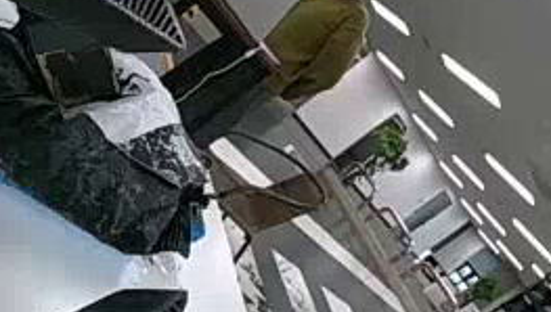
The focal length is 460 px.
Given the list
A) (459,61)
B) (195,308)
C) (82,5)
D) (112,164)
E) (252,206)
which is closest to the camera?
(82,5)

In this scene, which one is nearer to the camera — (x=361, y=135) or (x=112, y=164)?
(x=112, y=164)

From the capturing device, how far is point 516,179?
626.2 centimetres

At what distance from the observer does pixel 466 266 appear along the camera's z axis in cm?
797.1

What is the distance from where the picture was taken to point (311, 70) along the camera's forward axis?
1.945 meters

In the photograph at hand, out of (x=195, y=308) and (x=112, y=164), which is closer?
(x=112, y=164)

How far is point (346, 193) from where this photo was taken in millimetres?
6740

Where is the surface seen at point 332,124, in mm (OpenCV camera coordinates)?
(932, -506, 7317)

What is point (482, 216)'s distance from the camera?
7.968m

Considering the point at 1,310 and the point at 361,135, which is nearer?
the point at 1,310

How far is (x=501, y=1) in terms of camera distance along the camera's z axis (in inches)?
155.06

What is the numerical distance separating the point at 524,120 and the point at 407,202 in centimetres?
336.7

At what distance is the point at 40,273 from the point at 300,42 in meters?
1.666

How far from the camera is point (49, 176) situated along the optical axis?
1.286 ft

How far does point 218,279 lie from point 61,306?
0.904 ft

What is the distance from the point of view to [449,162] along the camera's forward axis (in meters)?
7.996

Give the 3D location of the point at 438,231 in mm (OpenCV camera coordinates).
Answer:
(3093, 1430, 8224)

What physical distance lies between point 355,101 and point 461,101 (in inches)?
71.16

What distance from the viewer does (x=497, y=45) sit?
14.680 ft

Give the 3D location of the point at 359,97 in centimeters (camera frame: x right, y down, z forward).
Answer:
(143.2, -99.3, 760.8)

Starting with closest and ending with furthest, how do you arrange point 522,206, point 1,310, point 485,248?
point 1,310, point 522,206, point 485,248

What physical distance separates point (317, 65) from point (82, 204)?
1.616m

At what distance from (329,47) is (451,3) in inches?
152.43
